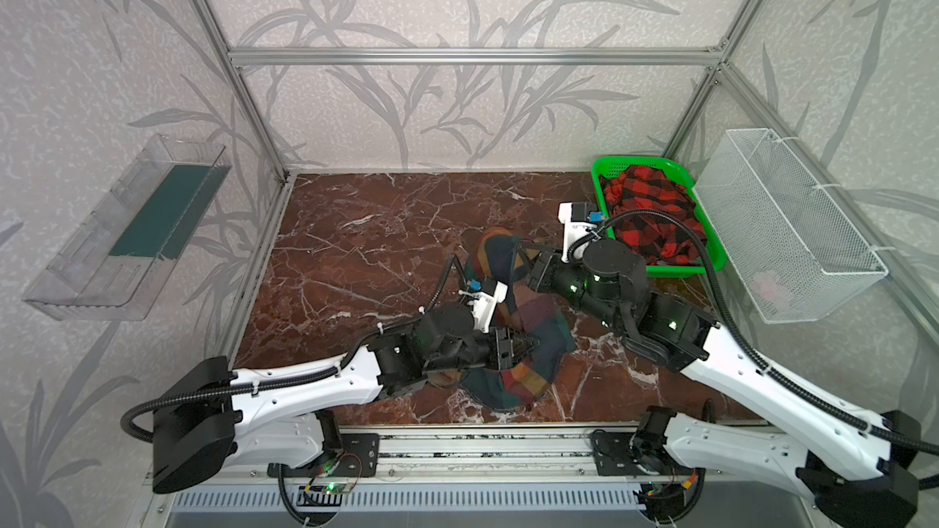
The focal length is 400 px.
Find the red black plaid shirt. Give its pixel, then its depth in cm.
(627, 191), 110.4 cm
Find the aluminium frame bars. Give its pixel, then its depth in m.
(728, 81), 0.970 m
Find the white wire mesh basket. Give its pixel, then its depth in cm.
(782, 254), 80.6 cm
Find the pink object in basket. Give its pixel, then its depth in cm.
(767, 283), 75.6 cm
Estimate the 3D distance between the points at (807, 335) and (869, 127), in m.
0.399
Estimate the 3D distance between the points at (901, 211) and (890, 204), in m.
0.015
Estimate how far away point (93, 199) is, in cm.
63.5
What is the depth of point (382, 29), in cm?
94.3
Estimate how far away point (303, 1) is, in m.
0.889
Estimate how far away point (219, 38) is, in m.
0.918
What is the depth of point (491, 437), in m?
0.794
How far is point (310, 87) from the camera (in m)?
1.060
